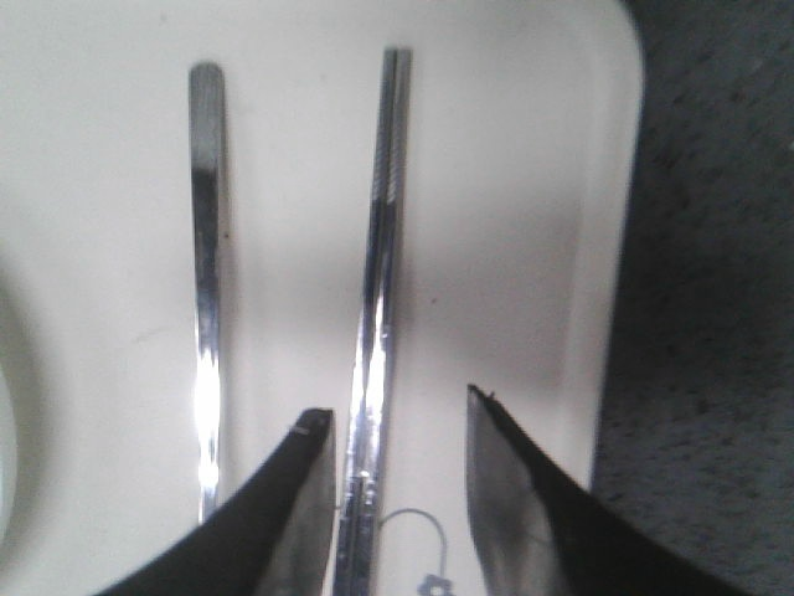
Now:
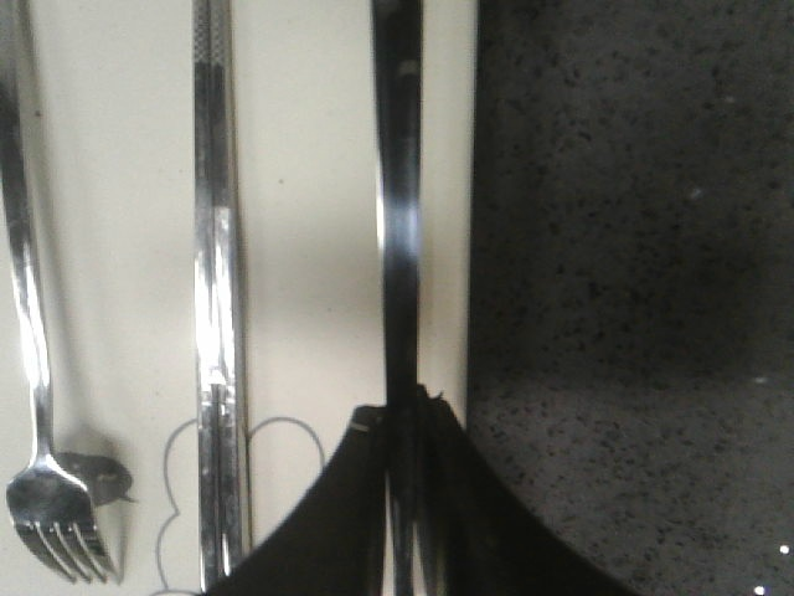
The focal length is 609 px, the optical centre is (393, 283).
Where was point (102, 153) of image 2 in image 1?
[280, 271]
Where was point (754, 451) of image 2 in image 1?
out of view
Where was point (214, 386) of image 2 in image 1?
[357, 479]
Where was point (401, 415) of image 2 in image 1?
moved
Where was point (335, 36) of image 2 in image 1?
[492, 185]
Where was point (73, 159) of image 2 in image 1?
[254, 275]
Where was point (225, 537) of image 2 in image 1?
out of view
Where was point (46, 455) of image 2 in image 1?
hidden
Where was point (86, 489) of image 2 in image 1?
hidden
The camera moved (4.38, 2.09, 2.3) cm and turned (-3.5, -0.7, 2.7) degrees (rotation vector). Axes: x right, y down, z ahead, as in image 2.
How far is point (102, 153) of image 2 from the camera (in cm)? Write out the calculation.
In image 1: (280, 271)
Lens distortion: small
Without the rotation = (280, 271) rotated by (3.5, 0.7, -2.7) degrees = (286, 239)
Parallax in x = 286 − 102 = 184 px
Pixels from centre = 286 − 393 = -107 px
Depth = (focal length × move right − pixels from centre × move ahead) ÷ parallax = (609 × 4.38 − (-107) × 2.3) ÷ 184 = (2667.42 − (-246.1)) ÷ 184 = 2913.52 ÷ 184 = 15.8 cm
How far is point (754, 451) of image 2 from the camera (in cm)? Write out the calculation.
In image 1: out of view, so can't triangulate
Depth by eye ≈ 17.3 cm
